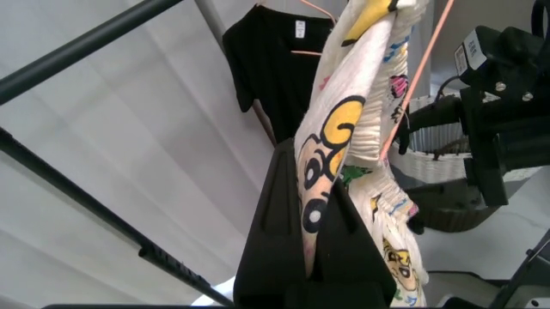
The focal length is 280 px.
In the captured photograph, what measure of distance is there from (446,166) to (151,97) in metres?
0.877

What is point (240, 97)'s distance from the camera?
0.791 metres

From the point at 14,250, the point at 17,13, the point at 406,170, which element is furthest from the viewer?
the point at 406,170

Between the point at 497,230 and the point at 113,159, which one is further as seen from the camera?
the point at 497,230

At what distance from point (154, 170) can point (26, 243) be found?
0.373 m

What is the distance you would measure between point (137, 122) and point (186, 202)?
322 millimetres

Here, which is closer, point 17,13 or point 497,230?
point 17,13

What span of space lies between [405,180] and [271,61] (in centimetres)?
66.8

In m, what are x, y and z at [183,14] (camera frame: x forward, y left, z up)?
(0.725, 0.237, 0.370)

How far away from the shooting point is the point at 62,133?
26.76 inches

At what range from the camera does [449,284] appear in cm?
78.0

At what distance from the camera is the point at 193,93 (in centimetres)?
81.9

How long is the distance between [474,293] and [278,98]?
74.3 centimetres

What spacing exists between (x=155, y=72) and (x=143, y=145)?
209mm

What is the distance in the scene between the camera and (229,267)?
3.985 ft

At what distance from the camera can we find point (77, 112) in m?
0.676

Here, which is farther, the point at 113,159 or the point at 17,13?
the point at 113,159

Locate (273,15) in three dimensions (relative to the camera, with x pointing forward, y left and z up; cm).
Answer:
(57.6, 0.1, 28.9)

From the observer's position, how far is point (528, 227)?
1.011 m

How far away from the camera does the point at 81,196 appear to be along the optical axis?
474 millimetres

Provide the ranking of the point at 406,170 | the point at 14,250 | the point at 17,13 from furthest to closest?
the point at 406,170, the point at 14,250, the point at 17,13

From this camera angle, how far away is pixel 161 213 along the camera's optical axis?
3.041 ft

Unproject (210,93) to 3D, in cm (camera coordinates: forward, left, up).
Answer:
(84.7, 19.1, 18.9)
